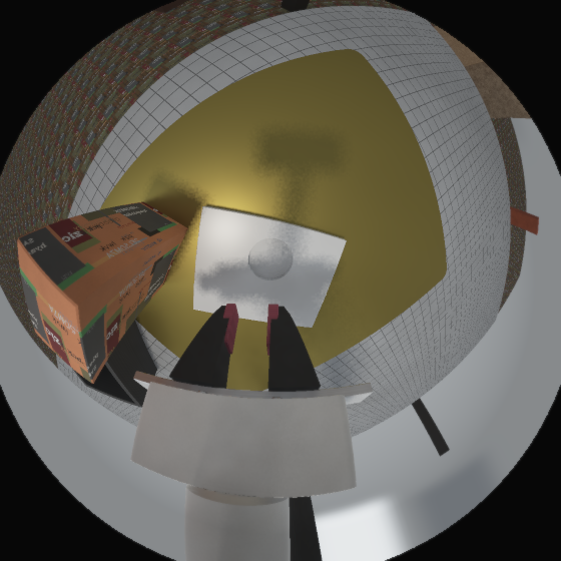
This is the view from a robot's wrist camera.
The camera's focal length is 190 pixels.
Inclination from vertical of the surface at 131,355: 0°
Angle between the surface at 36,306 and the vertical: 90°
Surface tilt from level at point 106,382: 90°
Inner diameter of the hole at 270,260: 4.0 cm
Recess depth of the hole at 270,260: 0.5 cm
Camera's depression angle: 63°
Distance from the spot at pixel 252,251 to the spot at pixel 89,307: 13.5 cm
